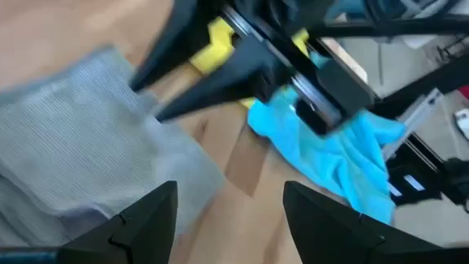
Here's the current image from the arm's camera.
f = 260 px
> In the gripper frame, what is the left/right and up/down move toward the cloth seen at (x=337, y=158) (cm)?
Move 15.2 centimeters right and 7.2 centimeters down.
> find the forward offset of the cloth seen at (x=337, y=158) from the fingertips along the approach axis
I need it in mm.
218 millimeters or so.
